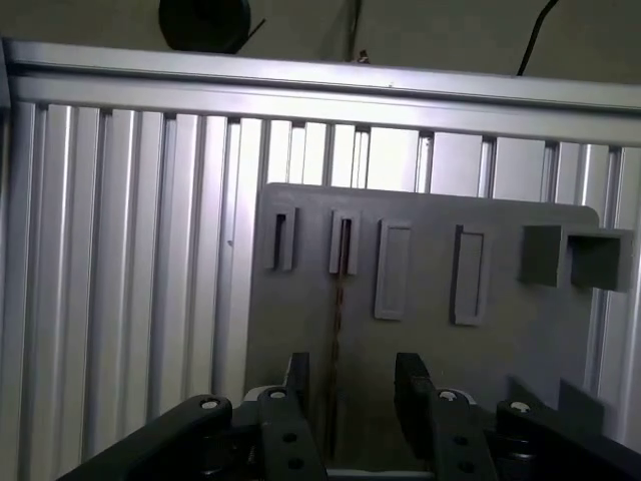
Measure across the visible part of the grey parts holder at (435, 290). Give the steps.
Physical size ≈ 20.7 cm
Opposite edges: (250, 321), (587, 345)
Size in pixels = √((587 − 250)² + (345 − 321)²) = 338 px
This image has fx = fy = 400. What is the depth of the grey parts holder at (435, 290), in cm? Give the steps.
Distance = focal length × physical size ÷ size in pixels = 400 × 20.7 ÷ 338 = 24.5 cm
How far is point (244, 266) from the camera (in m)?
0.245
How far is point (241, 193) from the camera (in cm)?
24.4
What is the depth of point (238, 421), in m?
0.104
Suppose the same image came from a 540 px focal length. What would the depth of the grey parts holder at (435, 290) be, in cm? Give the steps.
Distance = focal length × physical size ÷ size in pixels = 540 × 20.7 ÷ 338 = 33.1 cm
